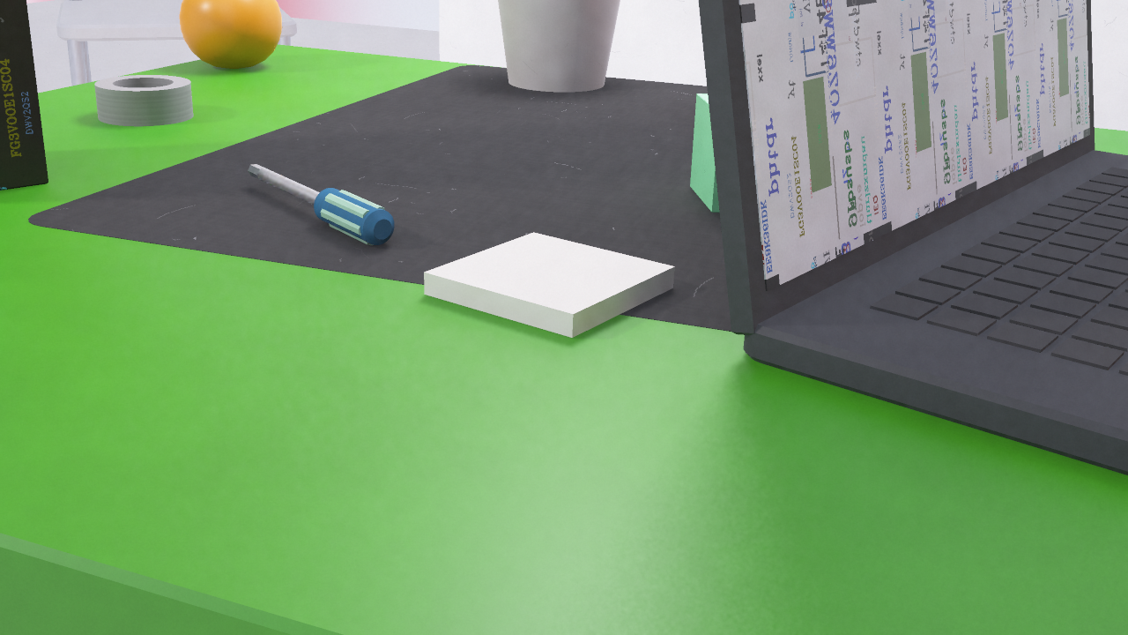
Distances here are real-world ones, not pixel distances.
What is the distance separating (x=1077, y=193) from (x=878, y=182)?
152mm

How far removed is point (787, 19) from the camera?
0.374 metres

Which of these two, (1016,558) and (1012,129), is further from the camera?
(1012,129)

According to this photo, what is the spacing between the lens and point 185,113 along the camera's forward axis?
0.669 m

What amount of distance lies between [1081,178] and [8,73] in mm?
479

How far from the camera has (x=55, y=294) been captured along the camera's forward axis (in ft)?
1.343

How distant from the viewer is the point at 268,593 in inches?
9.81

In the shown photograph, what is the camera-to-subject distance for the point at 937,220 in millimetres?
471

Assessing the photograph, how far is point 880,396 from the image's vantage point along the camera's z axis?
13.67 inches

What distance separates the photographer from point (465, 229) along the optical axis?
493 millimetres

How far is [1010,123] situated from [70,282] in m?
0.386

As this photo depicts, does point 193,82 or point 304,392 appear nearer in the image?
point 304,392

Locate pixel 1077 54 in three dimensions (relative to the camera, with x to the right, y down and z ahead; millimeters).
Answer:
(250, -128, 590)

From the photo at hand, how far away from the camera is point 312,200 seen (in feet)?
1.636

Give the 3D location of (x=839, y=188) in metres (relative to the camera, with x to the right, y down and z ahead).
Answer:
(0.092, -0.043, 0.406)

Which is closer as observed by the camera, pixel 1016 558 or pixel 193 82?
pixel 1016 558

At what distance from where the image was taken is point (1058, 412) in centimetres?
31.7

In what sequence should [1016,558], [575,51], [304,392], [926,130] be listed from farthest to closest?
[575,51] → [926,130] → [304,392] → [1016,558]

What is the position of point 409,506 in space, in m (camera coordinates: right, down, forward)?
(-0.036, 0.044, 0.284)

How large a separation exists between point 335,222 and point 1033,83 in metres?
0.315

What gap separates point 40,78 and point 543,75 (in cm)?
391.4

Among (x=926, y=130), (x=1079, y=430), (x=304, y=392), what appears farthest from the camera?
(x=926, y=130)
